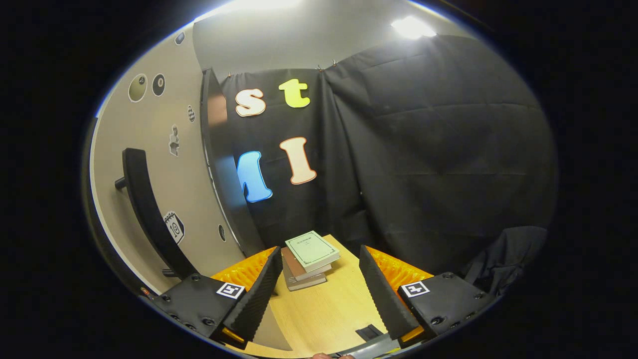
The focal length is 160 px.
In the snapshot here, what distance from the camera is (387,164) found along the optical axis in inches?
30.71

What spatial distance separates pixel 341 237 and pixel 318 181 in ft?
1.553

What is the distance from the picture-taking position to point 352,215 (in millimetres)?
1007

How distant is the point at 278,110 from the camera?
2.869 ft

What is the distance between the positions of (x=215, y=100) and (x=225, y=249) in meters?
0.488

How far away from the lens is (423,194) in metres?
0.663

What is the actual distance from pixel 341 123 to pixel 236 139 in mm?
640

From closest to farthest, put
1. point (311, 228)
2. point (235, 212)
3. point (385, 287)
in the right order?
point (385, 287) < point (235, 212) < point (311, 228)

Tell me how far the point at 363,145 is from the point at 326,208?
0.513 m

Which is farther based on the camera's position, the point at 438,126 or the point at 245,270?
the point at 438,126

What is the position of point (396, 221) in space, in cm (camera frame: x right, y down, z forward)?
(42.3, 24.2, 79.2)

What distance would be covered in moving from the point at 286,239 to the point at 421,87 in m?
1.229

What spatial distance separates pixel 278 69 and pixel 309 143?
2.324ft

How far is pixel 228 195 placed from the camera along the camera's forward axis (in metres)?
0.384

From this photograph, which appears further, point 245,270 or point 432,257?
point 432,257

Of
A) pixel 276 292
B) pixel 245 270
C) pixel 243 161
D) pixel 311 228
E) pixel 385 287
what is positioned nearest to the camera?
pixel 385 287

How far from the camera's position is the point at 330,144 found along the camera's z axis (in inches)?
38.08

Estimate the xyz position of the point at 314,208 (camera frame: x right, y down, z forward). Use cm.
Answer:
(-3.2, 17.9, 100.0)

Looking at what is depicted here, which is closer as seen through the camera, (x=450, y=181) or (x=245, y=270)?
(x=245, y=270)

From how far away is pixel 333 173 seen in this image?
0.987 meters

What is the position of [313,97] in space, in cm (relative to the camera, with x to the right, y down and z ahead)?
(-4.2, -67.9, 96.7)

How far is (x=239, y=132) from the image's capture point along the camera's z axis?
768mm

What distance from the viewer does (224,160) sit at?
0.430 metres
